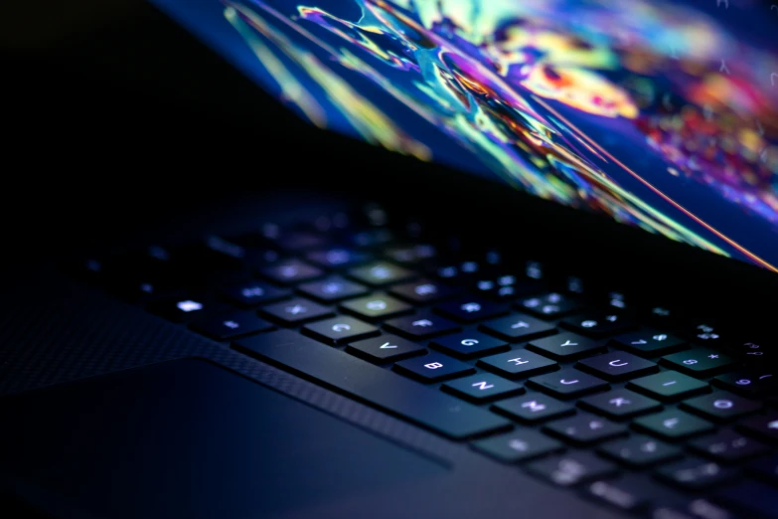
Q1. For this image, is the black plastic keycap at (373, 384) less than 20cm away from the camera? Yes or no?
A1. no

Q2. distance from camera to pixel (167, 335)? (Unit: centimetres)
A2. 46.3cm

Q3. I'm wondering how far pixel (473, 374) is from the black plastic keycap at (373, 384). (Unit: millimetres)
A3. 28mm

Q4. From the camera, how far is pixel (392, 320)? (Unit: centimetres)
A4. 47.2cm

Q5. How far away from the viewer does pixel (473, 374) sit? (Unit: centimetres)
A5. 43.3cm

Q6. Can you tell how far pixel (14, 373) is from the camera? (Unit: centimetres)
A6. 43.0cm

